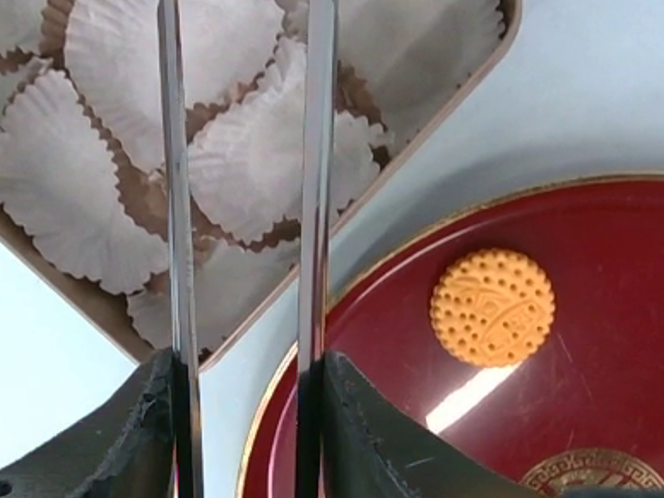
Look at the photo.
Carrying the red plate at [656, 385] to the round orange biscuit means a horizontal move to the left in the frame.
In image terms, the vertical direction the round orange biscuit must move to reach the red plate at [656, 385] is down.
